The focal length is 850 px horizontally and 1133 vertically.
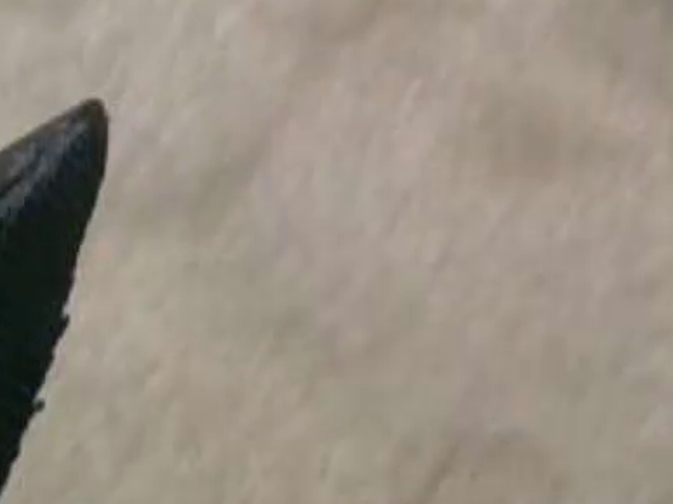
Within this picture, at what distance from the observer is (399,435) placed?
32.5 cm

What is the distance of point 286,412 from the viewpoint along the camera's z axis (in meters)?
0.33

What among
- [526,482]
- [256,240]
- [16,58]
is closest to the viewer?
[526,482]

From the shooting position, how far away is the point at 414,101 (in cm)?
39.1

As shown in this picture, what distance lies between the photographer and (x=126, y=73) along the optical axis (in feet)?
1.39

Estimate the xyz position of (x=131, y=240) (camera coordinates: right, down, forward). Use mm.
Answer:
(-86, -5, 375)

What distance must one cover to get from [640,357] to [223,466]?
0.16 m

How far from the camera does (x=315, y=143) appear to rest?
1.272ft

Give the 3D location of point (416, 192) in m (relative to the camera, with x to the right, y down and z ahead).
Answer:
(0.036, -0.020, 0.369)

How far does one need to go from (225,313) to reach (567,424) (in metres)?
0.14

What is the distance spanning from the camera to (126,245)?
0.37 meters

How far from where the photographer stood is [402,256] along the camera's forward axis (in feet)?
1.17

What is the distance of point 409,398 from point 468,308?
0.04 meters

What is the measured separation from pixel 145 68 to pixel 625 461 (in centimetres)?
26.0

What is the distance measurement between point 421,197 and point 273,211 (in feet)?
0.21

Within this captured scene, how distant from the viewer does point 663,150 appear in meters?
0.36

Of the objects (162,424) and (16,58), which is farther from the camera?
(16,58)

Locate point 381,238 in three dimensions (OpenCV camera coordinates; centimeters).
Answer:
(2.1, -0.5, 36.0)

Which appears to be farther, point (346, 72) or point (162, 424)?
point (346, 72)

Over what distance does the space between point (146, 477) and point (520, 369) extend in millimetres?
143

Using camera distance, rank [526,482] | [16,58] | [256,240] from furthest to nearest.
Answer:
[16,58] → [256,240] → [526,482]

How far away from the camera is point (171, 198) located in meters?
0.38
